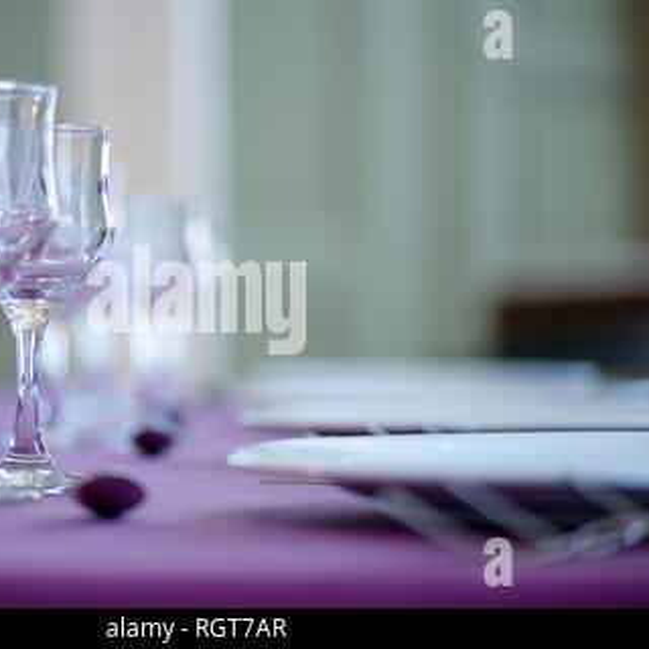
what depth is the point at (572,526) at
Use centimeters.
64.4 centimeters
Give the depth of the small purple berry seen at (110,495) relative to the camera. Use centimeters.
68.5 centimeters
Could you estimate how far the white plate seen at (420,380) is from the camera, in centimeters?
148.0 centimeters
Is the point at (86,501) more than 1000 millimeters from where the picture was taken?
No
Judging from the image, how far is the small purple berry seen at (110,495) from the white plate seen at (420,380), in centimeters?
82.1 centimeters
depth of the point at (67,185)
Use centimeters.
78.4 centimeters
